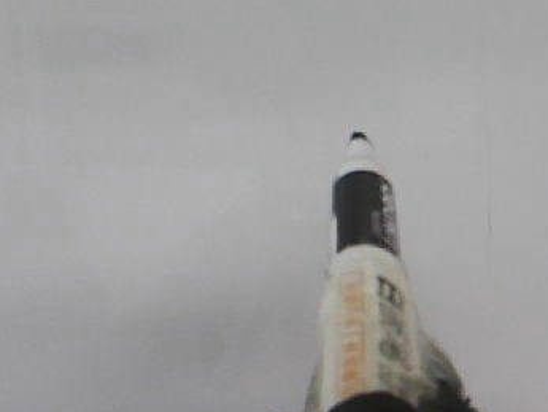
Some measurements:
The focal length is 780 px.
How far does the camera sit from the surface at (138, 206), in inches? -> I'd estimate 12.2 inches.
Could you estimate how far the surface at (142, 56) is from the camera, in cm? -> 27.8 centimeters from the camera.
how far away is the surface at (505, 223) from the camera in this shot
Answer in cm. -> 30.8 centimeters.
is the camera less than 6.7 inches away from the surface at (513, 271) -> No.
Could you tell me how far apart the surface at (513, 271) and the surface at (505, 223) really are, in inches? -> 1.0 inches
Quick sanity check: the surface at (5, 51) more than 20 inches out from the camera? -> No.
